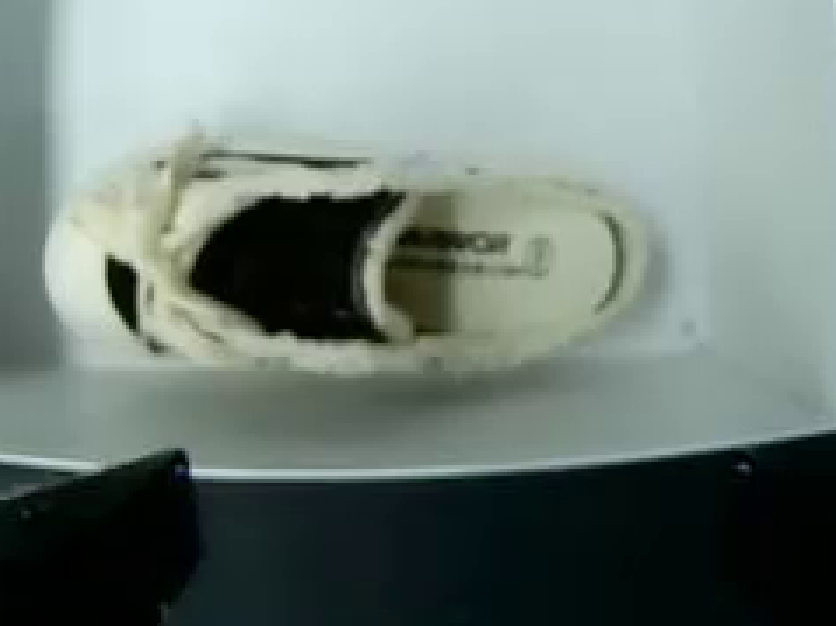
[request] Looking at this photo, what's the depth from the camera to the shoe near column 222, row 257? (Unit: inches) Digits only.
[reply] 11.1
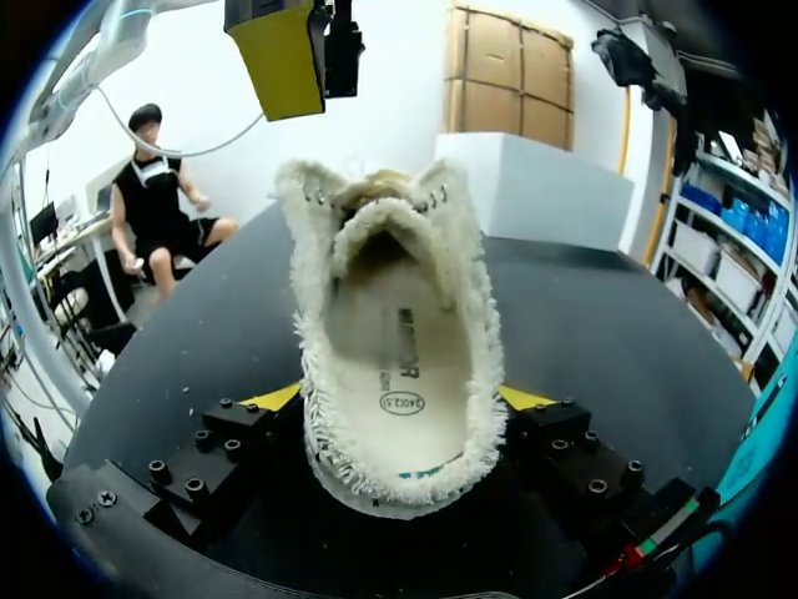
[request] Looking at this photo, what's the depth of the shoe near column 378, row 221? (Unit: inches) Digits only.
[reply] 4.6
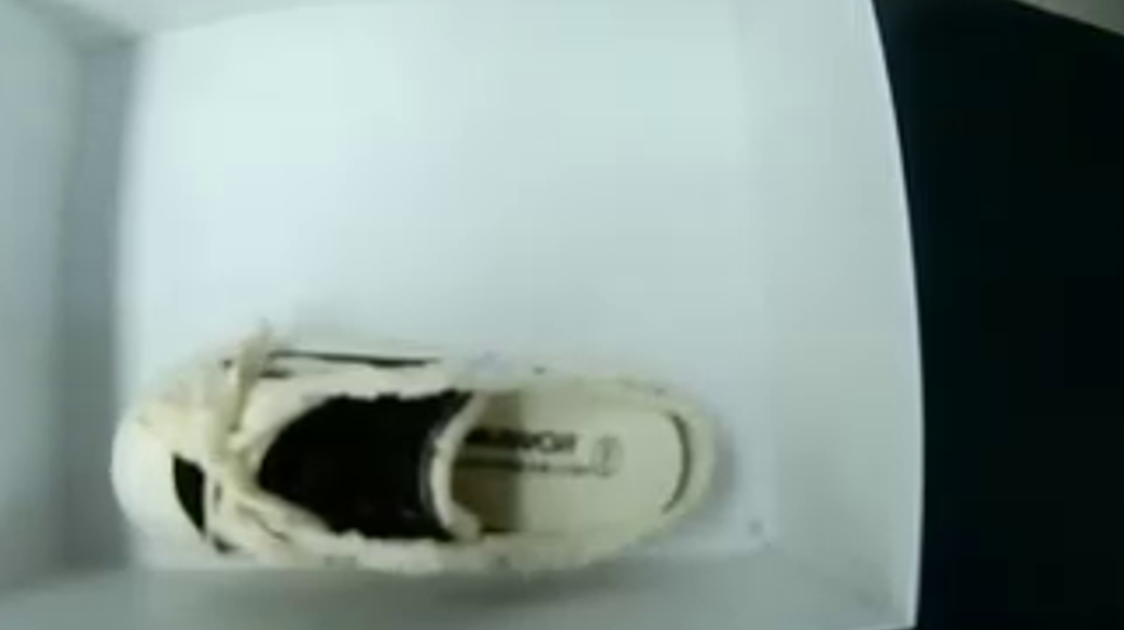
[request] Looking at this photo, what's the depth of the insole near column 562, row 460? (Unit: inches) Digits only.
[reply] 12.3
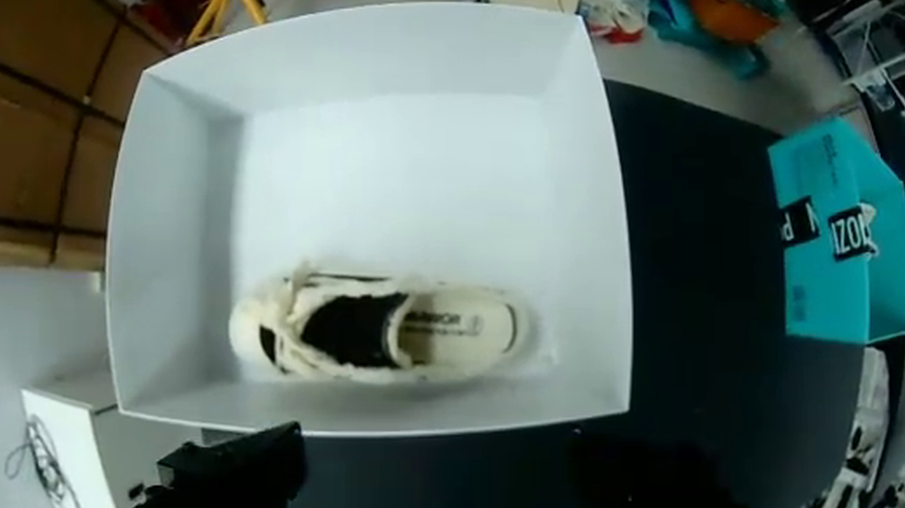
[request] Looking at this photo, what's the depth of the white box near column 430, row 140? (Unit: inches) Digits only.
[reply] 13.3
